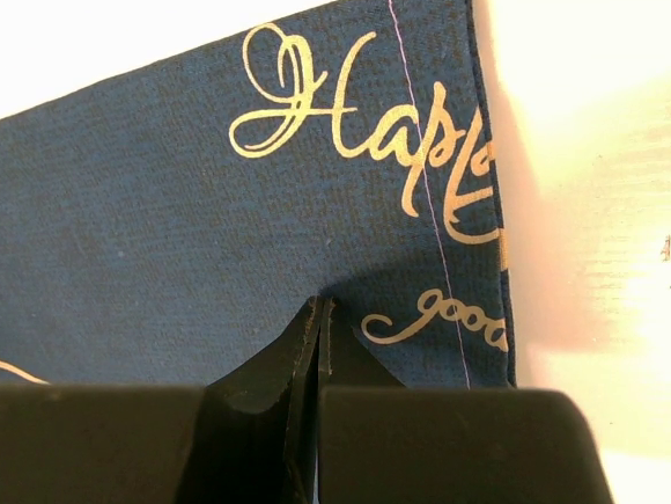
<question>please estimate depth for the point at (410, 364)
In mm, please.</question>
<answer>~145 mm.</answer>
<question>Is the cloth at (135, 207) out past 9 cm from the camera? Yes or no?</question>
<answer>Yes.</answer>
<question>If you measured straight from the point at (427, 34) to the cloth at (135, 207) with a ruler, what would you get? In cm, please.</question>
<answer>~11.8 cm.</answer>
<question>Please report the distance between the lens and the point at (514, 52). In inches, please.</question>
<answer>~4.0 in.</answer>
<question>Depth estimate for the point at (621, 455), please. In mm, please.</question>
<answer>~131 mm.</answer>
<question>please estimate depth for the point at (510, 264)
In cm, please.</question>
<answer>~12.1 cm.</answer>
